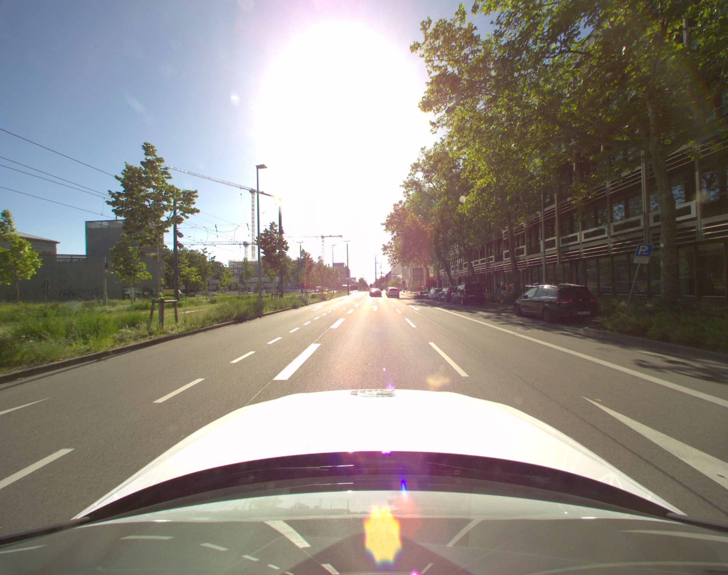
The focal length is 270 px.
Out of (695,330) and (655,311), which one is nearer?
(695,330)

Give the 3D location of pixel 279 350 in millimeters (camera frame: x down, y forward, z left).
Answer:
(1516, 6499, 2149)

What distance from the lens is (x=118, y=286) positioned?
133 feet

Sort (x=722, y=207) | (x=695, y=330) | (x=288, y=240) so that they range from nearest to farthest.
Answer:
(x=695, y=330), (x=722, y=207), (x=288, y=240)

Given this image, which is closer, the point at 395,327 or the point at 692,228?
the point at 395,327

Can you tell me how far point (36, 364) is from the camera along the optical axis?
5.01 metres

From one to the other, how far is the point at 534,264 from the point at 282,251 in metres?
24.0

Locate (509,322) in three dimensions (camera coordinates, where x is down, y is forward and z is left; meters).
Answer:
(1.52, 11.54, -5.96)

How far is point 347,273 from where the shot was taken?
247 ft

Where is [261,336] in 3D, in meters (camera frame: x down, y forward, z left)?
(1.55, 8.49, 3.37)

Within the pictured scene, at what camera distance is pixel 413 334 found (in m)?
8.48

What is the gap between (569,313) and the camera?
10698 millimetres

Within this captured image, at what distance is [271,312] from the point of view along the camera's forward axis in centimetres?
1583

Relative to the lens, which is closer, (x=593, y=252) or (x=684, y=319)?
(x=684, y=319)

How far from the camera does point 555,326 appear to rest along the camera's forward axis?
1020 cm

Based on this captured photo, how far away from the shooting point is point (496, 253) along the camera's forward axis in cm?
3601

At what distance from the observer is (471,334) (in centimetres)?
870

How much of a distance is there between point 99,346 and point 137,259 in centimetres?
1870

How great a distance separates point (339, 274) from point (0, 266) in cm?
4468

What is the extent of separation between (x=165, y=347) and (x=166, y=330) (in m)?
2.45

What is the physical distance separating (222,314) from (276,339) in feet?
25.4

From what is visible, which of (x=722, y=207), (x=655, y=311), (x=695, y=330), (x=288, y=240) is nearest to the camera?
(x=695, y=330)

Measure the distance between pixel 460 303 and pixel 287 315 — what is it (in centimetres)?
1553
